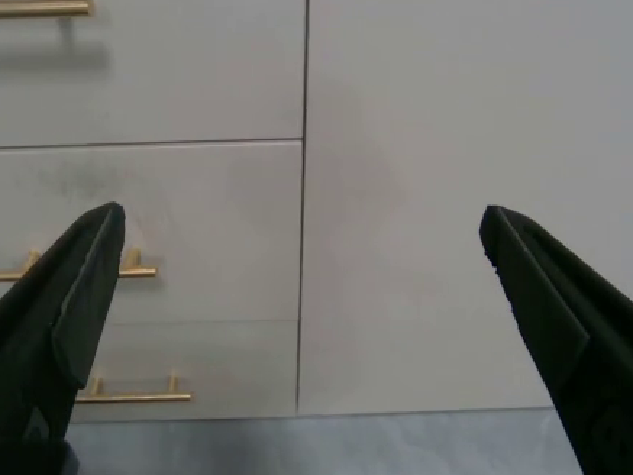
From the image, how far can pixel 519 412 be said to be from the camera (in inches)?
30.48

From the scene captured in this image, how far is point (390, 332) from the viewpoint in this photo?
56.1 cm

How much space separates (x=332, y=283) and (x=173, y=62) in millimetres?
267

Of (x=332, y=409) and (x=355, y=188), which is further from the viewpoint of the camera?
(x=332, y=409)

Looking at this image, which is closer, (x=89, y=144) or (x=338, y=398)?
(x=89, y=144)

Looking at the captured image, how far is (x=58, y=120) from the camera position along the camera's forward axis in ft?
1.07

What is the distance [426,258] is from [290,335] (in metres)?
0.18

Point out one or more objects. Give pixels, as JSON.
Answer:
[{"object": "drawer fronts", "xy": [58, 230]}]

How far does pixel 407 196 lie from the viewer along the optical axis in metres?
0.42

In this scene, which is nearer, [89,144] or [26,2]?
[26,2]

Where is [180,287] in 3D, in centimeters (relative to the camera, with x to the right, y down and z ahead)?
(-13.7, 5.0, 46.5)

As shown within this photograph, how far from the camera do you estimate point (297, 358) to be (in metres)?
0.58

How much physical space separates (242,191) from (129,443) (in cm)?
54.4

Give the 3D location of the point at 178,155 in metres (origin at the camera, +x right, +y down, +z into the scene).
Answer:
(-0.107, -0.063, 0.358)

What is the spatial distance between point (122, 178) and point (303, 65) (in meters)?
0.17

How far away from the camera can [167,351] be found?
544 millimetres

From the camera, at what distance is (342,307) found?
51.8cm

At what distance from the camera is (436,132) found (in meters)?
0.37
